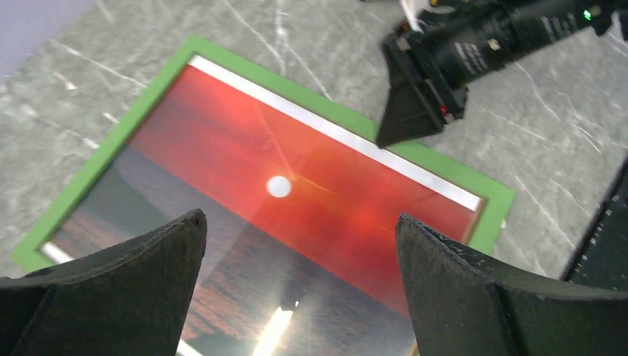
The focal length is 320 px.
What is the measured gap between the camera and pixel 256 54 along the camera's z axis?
1.399ft

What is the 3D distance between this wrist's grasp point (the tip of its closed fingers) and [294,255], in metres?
0.198

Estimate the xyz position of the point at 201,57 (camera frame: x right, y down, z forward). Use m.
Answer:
(-0.146, -0.160, 0.415)

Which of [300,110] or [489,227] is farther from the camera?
[300,110]

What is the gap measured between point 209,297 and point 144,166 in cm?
17.3

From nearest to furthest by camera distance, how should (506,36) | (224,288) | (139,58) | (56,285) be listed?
(56,285) < (506,36) < (224,288) < (139,58)

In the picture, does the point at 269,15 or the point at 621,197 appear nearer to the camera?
the point at 621,197

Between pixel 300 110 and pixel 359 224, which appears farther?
pixel 300 110

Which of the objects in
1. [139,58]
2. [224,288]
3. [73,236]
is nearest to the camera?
[224,288]

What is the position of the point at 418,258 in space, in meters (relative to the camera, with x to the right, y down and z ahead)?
(0.038, 0.029, 0.116)

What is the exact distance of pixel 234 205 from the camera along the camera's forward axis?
35.7 centimetres

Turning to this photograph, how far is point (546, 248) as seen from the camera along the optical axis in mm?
333

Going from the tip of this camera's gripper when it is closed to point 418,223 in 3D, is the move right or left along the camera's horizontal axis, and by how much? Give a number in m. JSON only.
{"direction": "right", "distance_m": 0.047}

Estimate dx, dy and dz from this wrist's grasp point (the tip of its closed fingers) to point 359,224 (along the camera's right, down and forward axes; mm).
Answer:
(56, 30, 194)

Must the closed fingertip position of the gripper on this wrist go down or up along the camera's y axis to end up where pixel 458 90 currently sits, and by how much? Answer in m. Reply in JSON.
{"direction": "up", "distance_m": 0.096}

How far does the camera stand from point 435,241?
0.104m

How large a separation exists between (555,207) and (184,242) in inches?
15.13

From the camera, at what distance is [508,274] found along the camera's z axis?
79 millimetres

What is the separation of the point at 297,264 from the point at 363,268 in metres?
0.068

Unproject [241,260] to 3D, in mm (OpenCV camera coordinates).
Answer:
(-76, 85, 339)

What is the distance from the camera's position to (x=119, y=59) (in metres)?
0.437

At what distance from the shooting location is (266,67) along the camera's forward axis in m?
0.419

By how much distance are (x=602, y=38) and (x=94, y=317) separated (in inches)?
22.69

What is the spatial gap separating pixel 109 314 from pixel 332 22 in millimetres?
442

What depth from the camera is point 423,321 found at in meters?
0.110

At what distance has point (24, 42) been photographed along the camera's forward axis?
0.436 metres

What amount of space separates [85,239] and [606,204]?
1.891 feet
